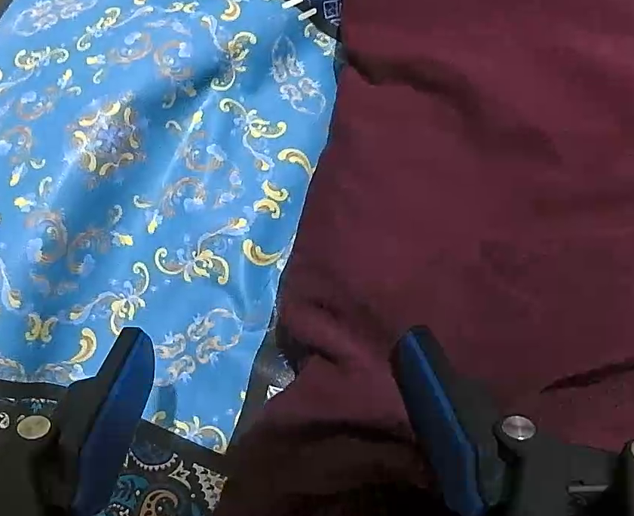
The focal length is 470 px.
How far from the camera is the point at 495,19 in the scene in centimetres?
16.8

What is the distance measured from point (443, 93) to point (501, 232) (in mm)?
61

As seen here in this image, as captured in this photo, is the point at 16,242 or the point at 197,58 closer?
the point at 16,242

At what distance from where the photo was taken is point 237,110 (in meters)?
0.19

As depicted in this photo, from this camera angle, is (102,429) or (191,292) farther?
(191,292)

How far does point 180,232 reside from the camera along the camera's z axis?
0.17 meters

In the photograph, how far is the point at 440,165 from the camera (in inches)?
6.14

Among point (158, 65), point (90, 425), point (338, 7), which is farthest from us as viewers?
point (338, 7)

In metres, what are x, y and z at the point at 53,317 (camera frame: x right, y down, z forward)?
(-0.097, 0.024, 0.151)

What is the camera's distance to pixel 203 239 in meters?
0.17

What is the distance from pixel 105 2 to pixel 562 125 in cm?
20.6

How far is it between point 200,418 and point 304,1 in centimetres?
19.4

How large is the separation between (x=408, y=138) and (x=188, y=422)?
129 mm

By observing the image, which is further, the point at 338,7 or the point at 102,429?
the point at 338,7

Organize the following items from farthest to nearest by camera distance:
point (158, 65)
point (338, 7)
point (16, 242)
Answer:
point (338, 7)
point (158, 65)
point (16, 242)

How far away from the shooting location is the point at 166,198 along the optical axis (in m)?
0.17

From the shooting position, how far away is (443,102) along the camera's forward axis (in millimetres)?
166

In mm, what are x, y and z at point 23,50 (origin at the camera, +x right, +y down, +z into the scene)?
(-134, -94, 166)

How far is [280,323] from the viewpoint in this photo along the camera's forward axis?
15.6 cm

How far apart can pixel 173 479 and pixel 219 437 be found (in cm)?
2.2

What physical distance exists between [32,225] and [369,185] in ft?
0.39

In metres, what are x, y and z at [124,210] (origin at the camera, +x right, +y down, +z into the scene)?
(-0.075, -0.018, 0.168)

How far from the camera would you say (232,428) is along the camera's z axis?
151 millimetres
